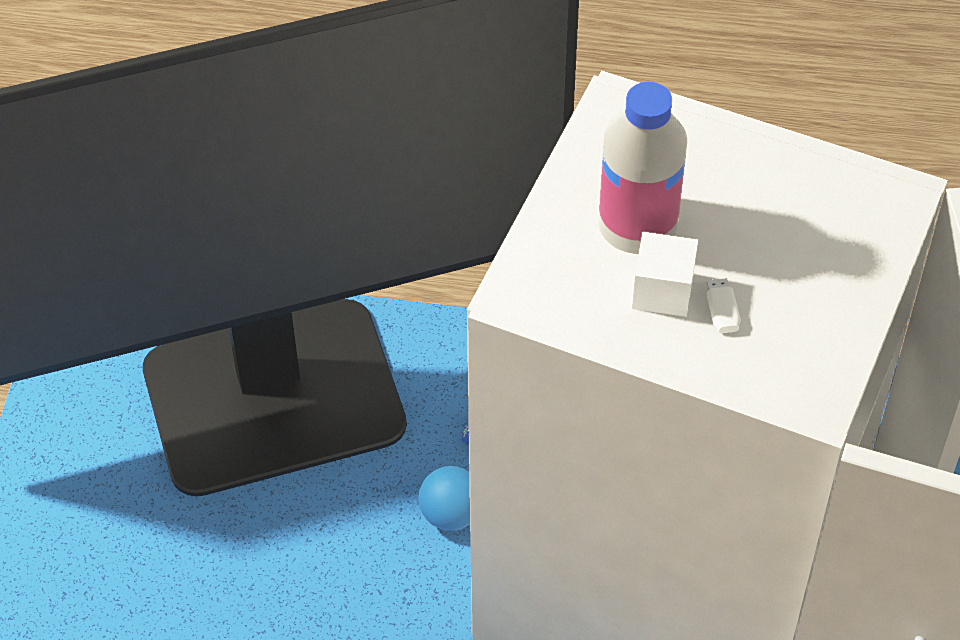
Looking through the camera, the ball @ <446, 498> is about 1.83 metres away.
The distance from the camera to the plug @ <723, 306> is 1.41 metres.
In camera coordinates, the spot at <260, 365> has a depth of 1.91 metres.
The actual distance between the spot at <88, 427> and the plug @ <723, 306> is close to 0.75 metres.
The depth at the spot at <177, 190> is 1.68 metres.
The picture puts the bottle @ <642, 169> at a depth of 1.38 metres.
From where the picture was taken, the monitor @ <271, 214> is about 1.73 metres away.
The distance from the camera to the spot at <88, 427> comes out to 1.93 metres.
